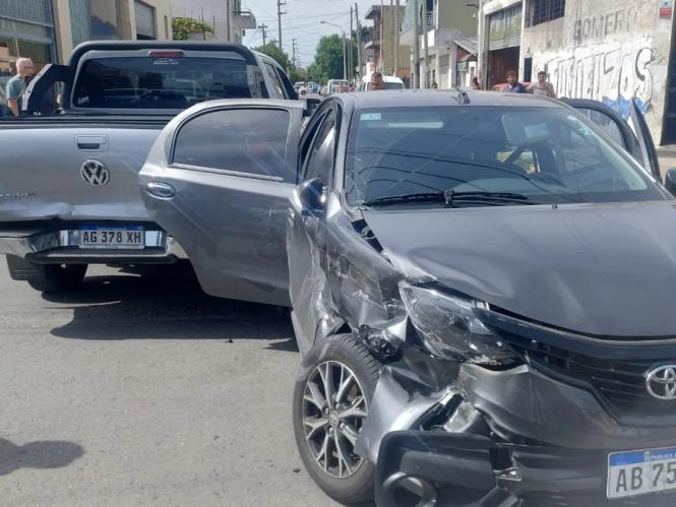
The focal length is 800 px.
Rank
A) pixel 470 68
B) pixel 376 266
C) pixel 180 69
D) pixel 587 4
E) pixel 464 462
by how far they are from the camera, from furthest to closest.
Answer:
pixel 470 68 > pixel 587 4 > pixel 180 69 > pixel 376 266 > pixel 464 462

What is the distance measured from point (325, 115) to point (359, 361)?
7.30 feet

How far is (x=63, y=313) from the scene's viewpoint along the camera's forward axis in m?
6.40

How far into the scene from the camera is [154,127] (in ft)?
18.7

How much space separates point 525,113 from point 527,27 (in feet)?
80.4

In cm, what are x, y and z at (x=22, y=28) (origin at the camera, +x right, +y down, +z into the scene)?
(-778, -557, 2043)

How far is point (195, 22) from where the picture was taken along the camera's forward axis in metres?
43.3

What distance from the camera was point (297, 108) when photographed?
17.9ft

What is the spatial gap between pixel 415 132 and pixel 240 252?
154 centimetres

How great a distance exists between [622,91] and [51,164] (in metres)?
15.6

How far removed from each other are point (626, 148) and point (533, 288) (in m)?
2.53

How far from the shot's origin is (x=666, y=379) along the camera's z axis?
8.47 feet

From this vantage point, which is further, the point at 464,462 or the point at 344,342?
the point at 344,342

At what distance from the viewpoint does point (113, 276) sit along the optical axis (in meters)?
7.51

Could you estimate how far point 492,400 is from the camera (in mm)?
2608

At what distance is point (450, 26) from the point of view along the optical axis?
178ft

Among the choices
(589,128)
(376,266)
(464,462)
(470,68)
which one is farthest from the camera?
(470,68)

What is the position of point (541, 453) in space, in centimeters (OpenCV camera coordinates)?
(66, 65, 256)

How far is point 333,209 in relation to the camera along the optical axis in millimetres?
3782

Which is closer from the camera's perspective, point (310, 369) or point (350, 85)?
point (310, 369)

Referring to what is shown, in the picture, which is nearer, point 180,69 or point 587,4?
point 180,69

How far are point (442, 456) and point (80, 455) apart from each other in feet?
7.00

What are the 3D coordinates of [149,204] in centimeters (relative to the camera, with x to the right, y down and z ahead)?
(-121, -31, 526)
